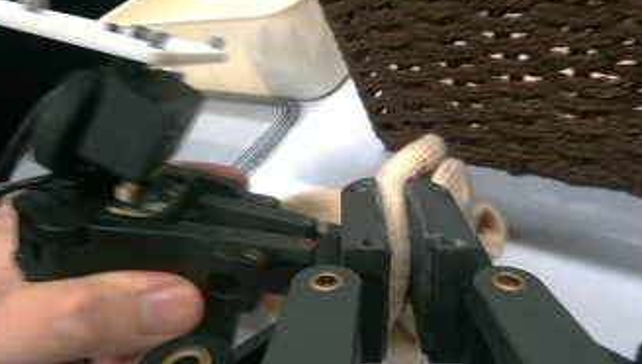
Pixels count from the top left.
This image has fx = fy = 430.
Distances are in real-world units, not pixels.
the spot at pixel (601,63) to the spot at pixel (316,186) straight line ... 161mm
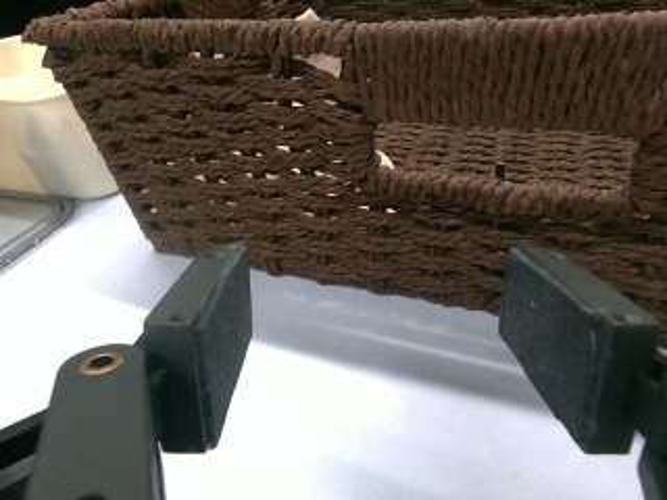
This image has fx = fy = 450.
the spot at pixel (557,353) to the spot at pixel (21,386) straight line ... 209mm
